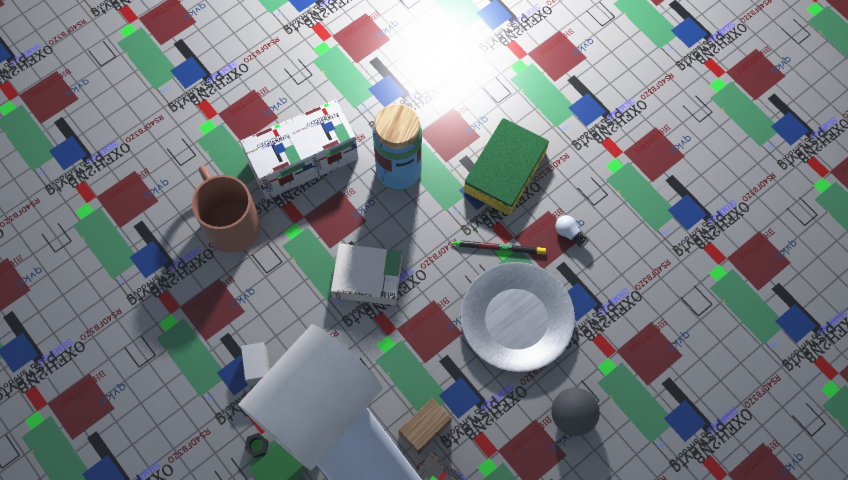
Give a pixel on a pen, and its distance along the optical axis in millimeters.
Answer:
[500,247], 1329 millimeters

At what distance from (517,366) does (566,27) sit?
515 mm

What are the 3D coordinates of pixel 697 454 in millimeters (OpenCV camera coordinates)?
(339, 266, 1243)

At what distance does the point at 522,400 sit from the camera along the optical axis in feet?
4.152

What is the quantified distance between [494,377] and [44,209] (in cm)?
64.4

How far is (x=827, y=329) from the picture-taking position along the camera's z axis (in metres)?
1.301

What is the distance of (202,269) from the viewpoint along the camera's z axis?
1324 millimetres

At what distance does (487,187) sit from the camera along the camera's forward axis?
1.330 meters

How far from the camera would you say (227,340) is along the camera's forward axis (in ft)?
4.235

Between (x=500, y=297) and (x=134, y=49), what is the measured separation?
63.7cm

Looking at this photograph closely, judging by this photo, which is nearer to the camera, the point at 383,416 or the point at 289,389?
the point at 289,389

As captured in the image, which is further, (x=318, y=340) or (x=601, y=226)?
(x=601, y=226)

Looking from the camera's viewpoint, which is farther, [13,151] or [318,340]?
[13,151]

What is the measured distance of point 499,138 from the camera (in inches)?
53.38

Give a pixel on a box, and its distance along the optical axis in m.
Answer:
(300, 149), 1.310 m

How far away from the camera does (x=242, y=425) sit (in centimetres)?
125.2

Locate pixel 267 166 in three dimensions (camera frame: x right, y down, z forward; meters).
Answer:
(-0.203, -0.095, 1.301)

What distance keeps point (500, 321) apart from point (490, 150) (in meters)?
0.232

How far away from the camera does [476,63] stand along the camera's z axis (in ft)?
4.713
